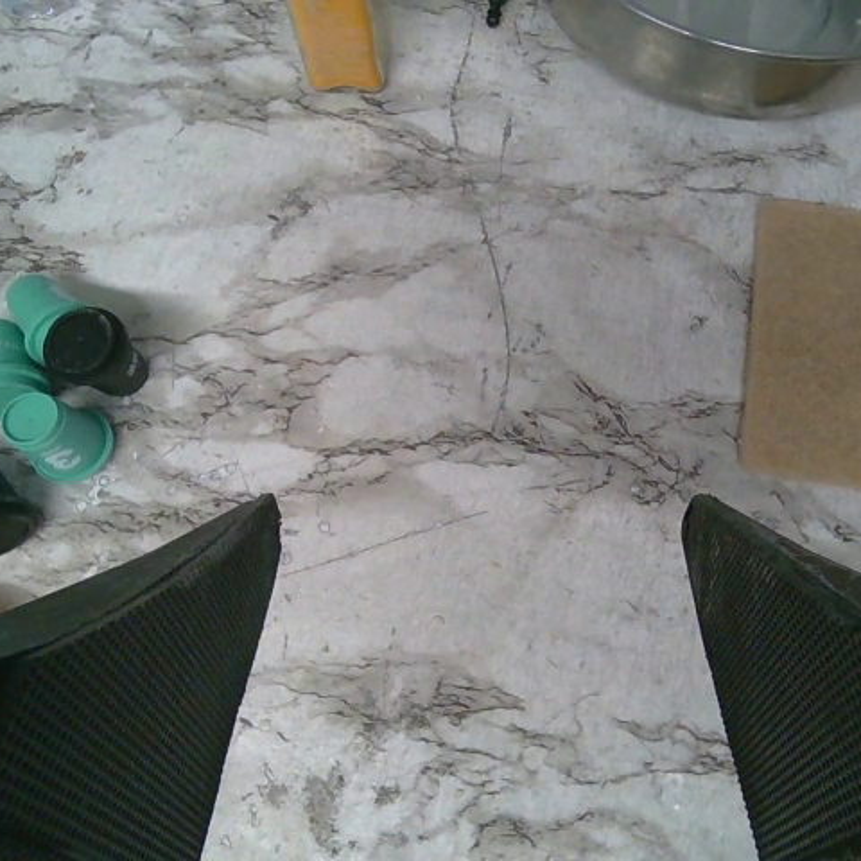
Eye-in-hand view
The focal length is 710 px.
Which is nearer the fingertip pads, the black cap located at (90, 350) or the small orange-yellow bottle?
The black cap.
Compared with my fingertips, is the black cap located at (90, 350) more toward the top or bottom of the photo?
Top.
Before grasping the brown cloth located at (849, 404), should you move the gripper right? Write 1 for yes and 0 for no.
1
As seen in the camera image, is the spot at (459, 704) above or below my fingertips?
Below.
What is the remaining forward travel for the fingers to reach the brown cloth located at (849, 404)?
0.146 m.
